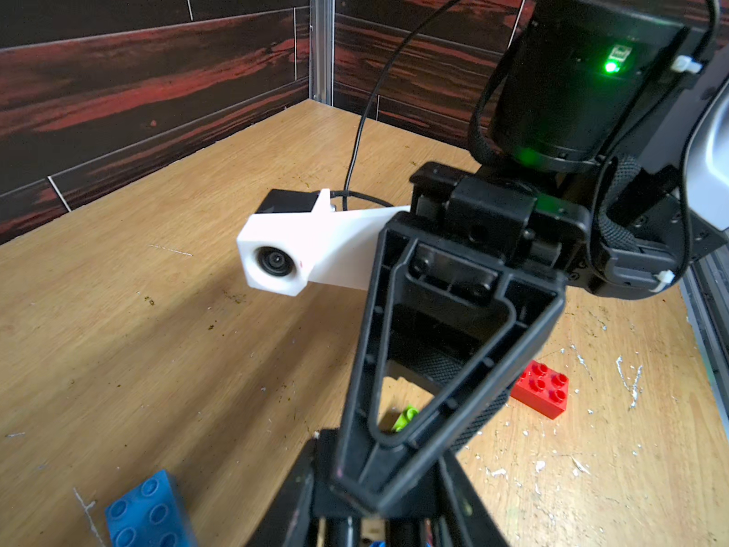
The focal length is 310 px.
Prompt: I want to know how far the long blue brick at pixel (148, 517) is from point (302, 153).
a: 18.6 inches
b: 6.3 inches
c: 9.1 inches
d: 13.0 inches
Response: a

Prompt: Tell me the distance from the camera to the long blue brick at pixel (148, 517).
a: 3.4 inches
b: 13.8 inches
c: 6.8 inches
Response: c

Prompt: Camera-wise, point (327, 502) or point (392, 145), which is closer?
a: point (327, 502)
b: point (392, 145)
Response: a

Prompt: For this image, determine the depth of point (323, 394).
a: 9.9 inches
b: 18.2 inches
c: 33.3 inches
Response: a

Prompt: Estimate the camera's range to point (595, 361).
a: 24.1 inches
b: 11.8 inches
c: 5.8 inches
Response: b

